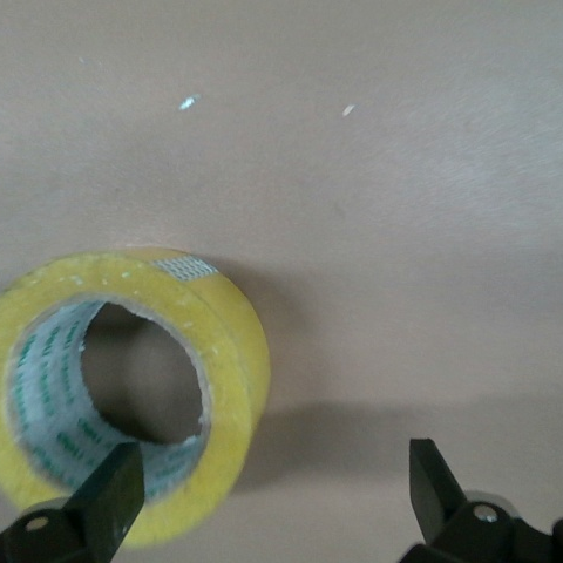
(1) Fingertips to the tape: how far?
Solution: approximately 90 mm
